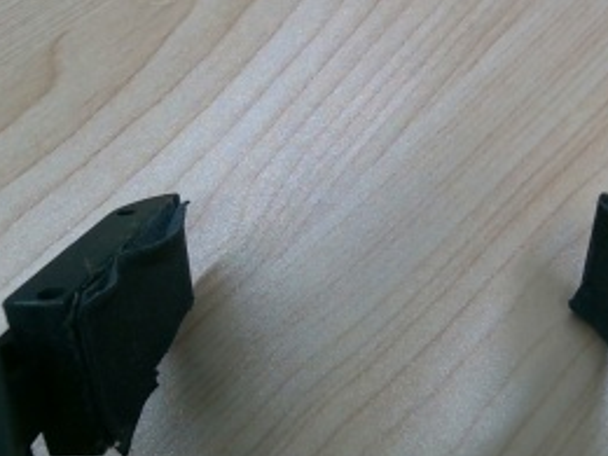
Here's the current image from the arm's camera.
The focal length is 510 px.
Operator: What distance is the spot at (387, 377) from the camera at? Roughly is fine. Tell me briefly.
Robot: It's roughly 95 millimetres from the lens.
Operator: If you measured from the camera, would the spot at (43, 396) or the spot at (309, 101) be closer? Tell me briefly.
Robot: The closer one is the spot at (43, 396).
Operator: i need the depth for the spot at (284, 132)
Roughly is fine. Tell me briefly.
Robot: 120 millimetres or so.
Operator: Less than 70 millimetres from the camera: is that where the spot at (389, 101) is? (Y/N)
Robot: N
Operator: What's the camera's distance to the spot at (524, 403)? Roughly is fine. Tell me briefly.
Robot: Around 91 millimetres.
Operator: Let me know the depth of the spot at (506, 204). Roughly is fine. Tell me briefly.
Robot: Its depth is about 108 millimetres.
Operator: Distance between the spot at (506, 204) and the spot at (309, 101) please
Roughly is fine. Tell me briefly.
Robot: That's roughly 52 millimetres.
